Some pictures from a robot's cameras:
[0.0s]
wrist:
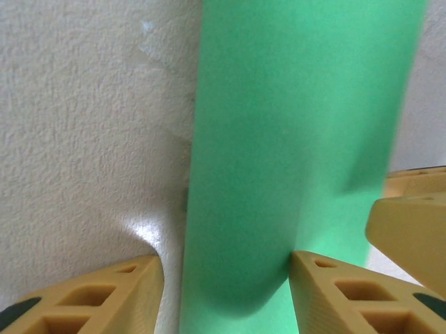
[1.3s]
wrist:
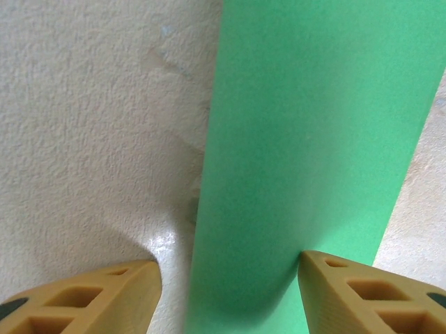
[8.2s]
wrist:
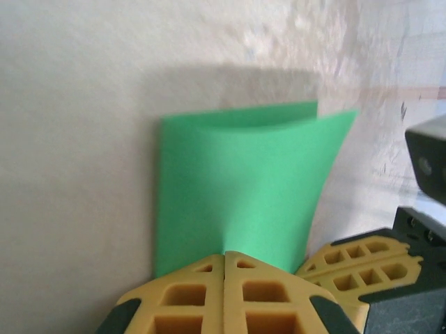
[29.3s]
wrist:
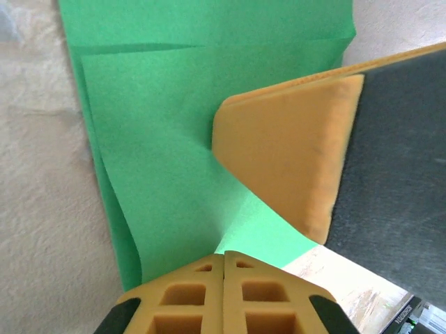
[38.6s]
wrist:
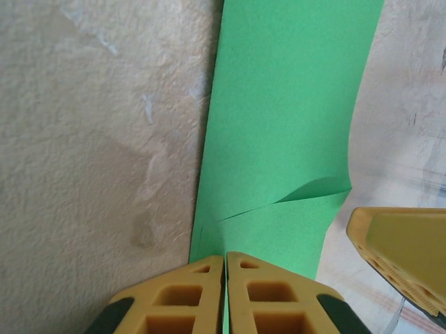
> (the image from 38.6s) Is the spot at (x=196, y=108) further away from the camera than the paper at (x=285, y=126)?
No.
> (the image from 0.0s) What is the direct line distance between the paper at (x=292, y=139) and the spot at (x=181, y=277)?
Roughly 6.3 centimetres.
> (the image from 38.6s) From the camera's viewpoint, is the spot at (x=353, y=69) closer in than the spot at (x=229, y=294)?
No.
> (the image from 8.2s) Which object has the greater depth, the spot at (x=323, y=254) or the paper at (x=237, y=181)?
The spot at (x=323, y=254) lies farther out.
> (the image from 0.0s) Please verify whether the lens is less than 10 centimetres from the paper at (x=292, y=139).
Yes.
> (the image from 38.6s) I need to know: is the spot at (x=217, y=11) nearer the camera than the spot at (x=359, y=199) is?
Yes.
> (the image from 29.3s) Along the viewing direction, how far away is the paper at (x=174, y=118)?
Close to 7.3 centimetres.
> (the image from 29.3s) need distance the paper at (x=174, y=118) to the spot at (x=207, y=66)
They're about 1.7 centimetres apart.
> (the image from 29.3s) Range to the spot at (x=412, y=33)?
Approximately 13.7 centimetres.
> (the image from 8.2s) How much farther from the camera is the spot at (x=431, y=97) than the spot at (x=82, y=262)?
40.3 centimetres farther.
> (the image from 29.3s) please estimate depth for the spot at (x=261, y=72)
That's 8.5 centimetres.
